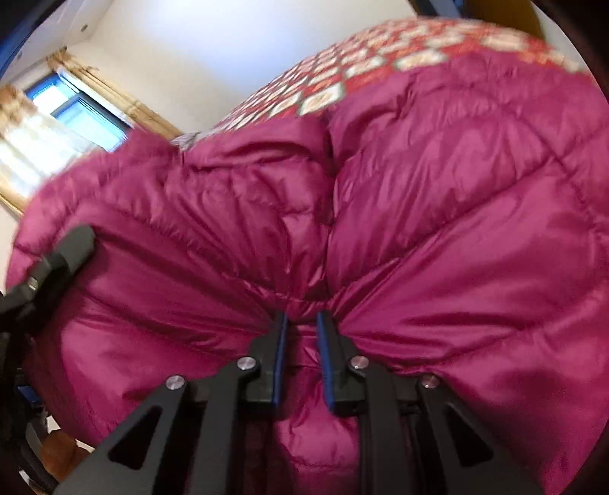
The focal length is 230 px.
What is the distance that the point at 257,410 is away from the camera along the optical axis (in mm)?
64

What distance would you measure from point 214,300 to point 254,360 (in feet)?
0.16

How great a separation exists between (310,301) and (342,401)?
0.220ft

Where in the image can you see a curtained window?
(76, 110)

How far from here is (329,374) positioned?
7.4 cm

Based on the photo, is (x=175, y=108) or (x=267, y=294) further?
(x=175, y=108)

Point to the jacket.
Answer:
[438,190]

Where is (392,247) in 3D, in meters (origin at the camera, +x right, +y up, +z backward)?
(0.044, 0.006, -0.102)

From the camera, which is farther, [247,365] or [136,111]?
[136,111]

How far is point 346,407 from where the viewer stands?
0.06 metres

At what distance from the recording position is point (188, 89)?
1.59 m

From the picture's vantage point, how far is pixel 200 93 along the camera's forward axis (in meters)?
1.66

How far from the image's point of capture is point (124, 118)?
1268 mm

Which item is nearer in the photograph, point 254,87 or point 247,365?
point 247,365

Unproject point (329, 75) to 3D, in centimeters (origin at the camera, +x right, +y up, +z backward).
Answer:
(7.3, 41.3, -40.2)

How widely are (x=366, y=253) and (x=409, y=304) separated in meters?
0.03

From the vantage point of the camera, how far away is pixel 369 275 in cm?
10.9

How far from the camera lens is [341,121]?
15.3 cm

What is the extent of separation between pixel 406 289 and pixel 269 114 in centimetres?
52.7
